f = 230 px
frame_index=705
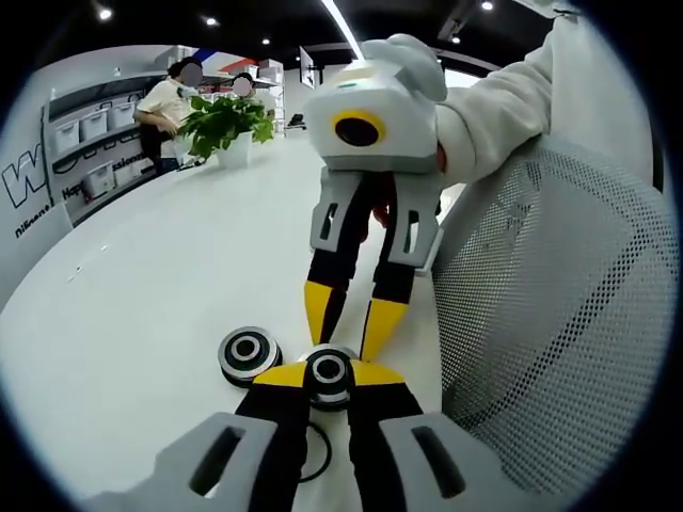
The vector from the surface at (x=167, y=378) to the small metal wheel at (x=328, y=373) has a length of 128 millimetres.
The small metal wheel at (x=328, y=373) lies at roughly 121 millimetres from the camera.
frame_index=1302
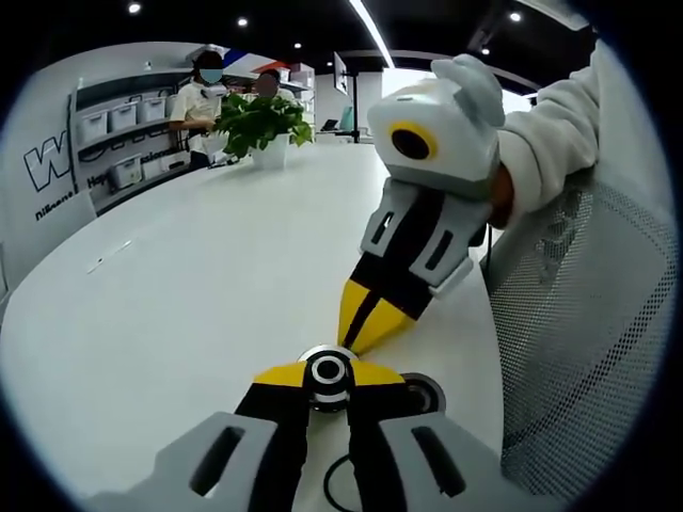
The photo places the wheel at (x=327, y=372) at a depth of 119 millimetres.
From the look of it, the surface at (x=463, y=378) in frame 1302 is 128 millimetres from the camera.
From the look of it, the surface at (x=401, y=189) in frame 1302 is 154 millimetres from the camera.
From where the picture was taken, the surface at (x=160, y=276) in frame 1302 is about 223 millimetres away.
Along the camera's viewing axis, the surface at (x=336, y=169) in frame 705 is 151 millimetres out.
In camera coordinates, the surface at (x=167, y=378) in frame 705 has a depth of 119 millimetres.
